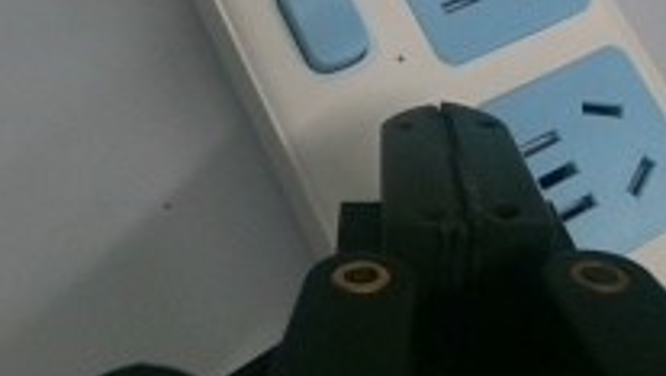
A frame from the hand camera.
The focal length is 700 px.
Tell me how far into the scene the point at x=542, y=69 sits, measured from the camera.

12 cm

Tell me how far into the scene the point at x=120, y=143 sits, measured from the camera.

14 cm

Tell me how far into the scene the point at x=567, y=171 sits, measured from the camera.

12 cm

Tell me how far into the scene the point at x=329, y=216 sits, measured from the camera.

11 cm

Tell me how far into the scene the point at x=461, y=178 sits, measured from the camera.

8 cm

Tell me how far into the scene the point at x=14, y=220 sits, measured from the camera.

14 cm

